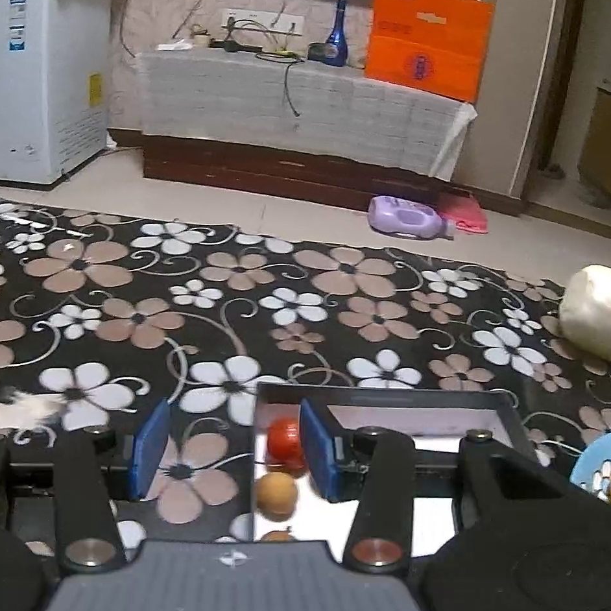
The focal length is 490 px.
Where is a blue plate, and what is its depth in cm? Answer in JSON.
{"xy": [591, 458], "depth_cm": 25.6}
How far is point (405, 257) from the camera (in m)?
0.533
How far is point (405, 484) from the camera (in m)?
0.078
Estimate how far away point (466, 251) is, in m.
1.636
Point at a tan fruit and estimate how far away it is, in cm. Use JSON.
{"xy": [277, 493], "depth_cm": 24.6}
